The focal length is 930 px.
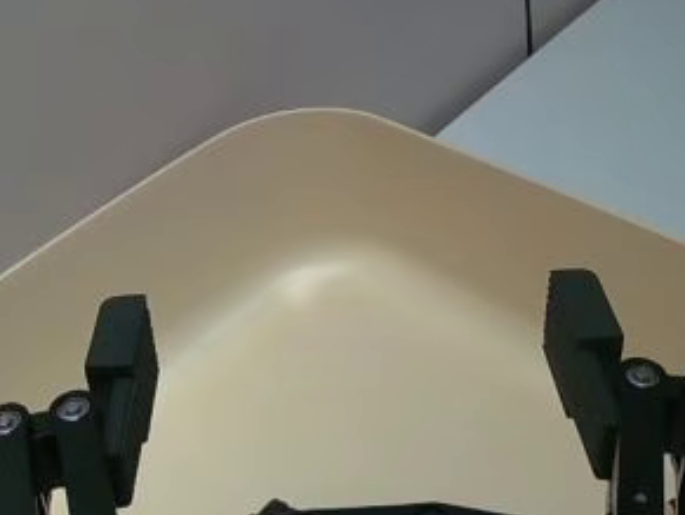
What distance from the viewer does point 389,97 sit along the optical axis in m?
0.462

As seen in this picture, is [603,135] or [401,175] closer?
[401,175]

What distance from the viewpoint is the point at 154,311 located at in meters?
0.359

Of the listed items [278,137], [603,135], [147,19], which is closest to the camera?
[147,19]

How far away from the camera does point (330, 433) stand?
0.345m

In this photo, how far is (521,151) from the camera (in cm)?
46.1

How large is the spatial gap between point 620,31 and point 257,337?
1.005 ft

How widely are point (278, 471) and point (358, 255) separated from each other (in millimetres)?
108

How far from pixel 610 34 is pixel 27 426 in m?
0.474

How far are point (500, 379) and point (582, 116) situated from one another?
0.181 metres

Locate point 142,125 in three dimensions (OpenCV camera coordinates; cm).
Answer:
(-7.5, -4.9, 34.1)

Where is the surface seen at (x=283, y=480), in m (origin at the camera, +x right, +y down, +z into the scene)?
(-0.021, 0.076, 0.331)

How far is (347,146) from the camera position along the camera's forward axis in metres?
0.387

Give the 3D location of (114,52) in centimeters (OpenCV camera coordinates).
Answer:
(-8.0, -7.1, 31.5)

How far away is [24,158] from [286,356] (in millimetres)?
128

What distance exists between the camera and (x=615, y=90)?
50.0 cm

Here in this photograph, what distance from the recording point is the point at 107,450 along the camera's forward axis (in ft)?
0.481

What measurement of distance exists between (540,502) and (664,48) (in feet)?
1.022

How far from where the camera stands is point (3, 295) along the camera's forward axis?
30.5cm

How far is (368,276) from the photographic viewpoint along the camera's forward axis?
15.77 inches

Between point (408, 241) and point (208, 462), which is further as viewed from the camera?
point (408, 241)

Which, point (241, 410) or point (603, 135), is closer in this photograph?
point (241, 410)

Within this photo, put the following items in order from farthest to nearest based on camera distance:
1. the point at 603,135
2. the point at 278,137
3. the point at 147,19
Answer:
the point at 603,135, the point at 278,137, the point at 147,19
